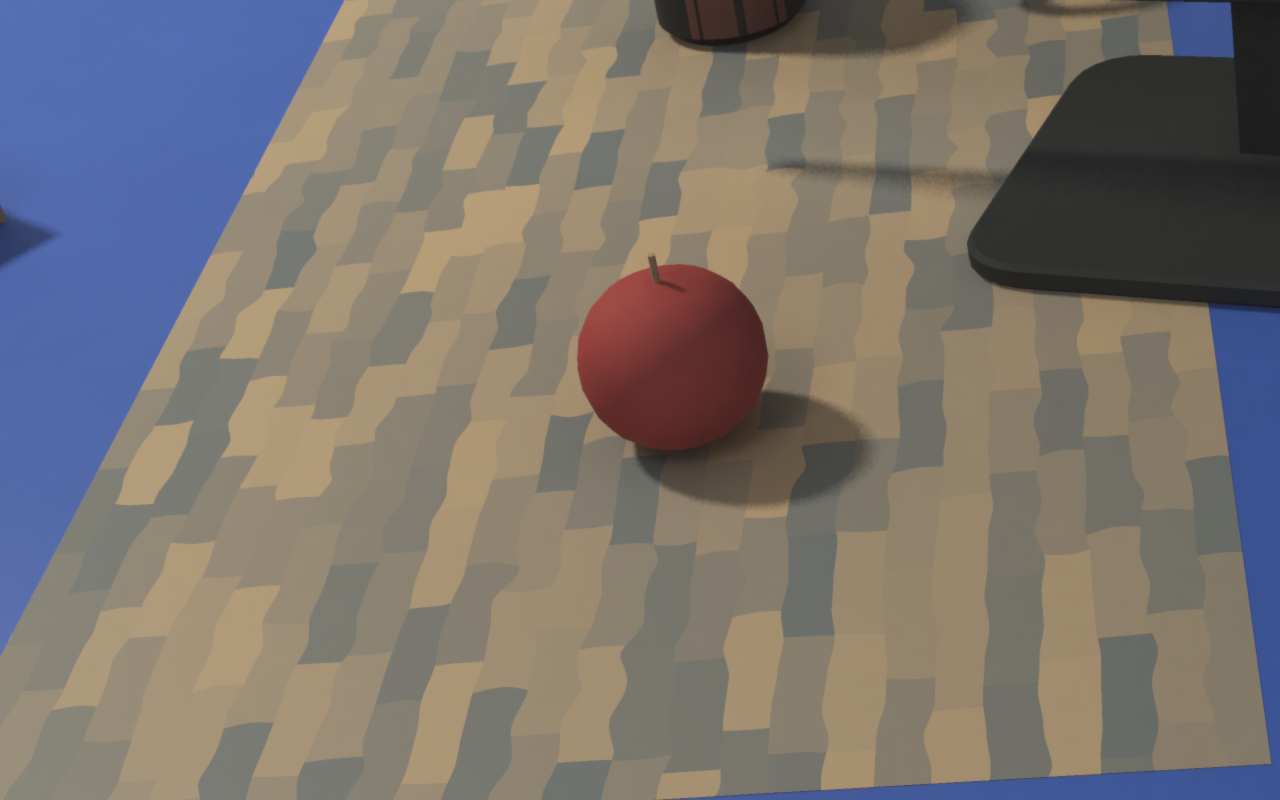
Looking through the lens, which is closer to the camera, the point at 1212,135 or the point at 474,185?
the point at 1212,135

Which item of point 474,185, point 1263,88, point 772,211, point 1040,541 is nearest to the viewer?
point 1040,541

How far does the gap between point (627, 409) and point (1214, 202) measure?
0.237 meters

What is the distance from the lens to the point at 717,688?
72.6 centimetres

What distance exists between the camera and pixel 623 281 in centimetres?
82.3

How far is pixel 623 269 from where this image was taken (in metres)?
0.950

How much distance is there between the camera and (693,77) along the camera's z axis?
1.084m

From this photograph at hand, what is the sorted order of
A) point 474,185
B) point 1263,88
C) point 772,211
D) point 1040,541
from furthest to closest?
point 474,185
point 772,211
point 1263,88
point 1040,541

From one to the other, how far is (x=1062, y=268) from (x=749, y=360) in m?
0.132

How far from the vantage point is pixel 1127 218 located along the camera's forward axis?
0.892 meters

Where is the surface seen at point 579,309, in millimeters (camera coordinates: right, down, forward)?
(-23, -34, 930)

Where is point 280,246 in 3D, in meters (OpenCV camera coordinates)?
(-0.148, -0.063, 1.020)

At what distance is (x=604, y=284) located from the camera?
0.942 meters

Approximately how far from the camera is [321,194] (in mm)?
1054

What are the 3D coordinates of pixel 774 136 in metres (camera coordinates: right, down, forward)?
(0.055, -0.108, 1.021)

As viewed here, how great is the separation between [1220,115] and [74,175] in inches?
19.92

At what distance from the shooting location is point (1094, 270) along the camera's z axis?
2.841 feet

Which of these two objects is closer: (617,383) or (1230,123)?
(617,383)

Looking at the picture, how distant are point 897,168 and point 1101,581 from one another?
0.285 metres

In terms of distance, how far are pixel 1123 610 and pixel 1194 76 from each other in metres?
0.325

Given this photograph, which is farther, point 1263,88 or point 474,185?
point 474,185

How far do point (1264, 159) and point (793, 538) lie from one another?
25.7cm

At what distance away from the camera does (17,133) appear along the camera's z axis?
1170 mm
